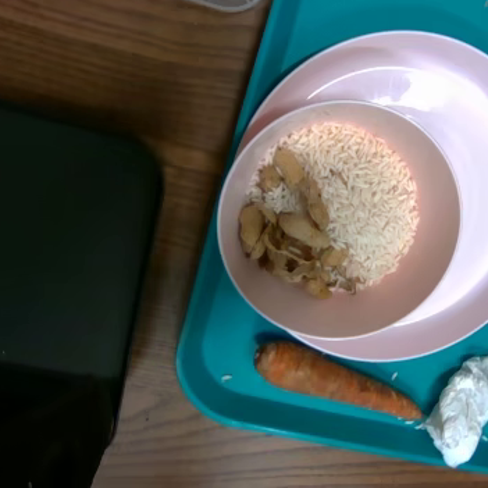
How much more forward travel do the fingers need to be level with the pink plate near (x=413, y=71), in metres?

roughly 0.191 metres

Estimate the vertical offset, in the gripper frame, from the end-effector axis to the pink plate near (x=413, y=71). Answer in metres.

up: 0.046 metres

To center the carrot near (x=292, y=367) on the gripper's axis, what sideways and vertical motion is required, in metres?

left: 0.010 metres and down: 0.111 metres

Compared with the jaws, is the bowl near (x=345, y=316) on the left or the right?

right

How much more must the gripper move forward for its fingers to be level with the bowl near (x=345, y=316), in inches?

roughly 5.3 inches

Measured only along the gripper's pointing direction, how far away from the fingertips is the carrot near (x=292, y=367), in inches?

roughly 5.2 inches

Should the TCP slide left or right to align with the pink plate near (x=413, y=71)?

right

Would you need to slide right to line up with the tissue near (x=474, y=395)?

yes

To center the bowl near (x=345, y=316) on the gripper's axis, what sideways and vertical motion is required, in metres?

right: 0.019 metres and down: 0.075 metres

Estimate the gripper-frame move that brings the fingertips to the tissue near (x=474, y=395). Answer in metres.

right: 0.108 metres, down: 0.150 metres and forward: 0.150 metres

